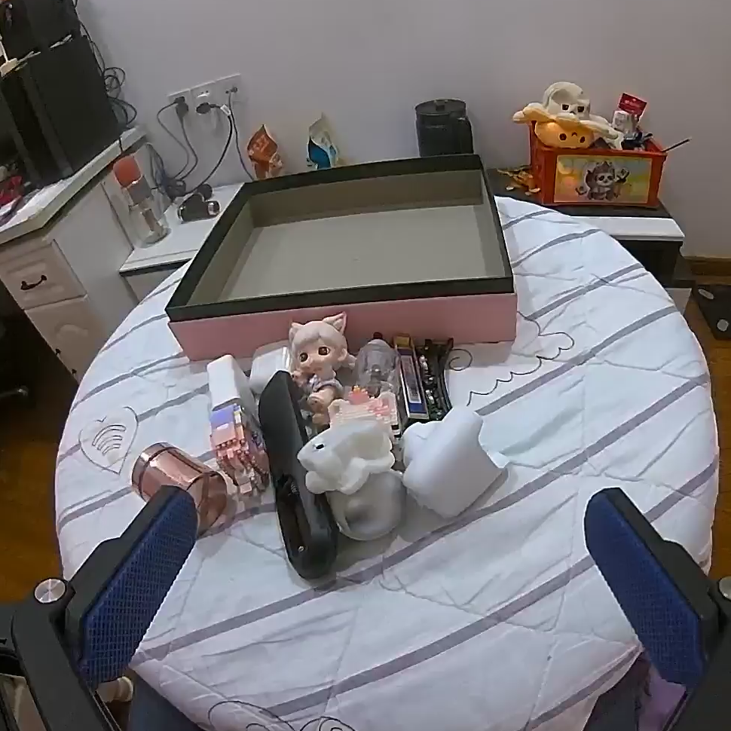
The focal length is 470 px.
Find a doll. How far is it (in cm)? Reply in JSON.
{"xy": [319, 342], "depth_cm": 32.9}
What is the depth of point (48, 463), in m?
1.258
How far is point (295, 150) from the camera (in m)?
1.245
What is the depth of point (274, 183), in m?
0.508
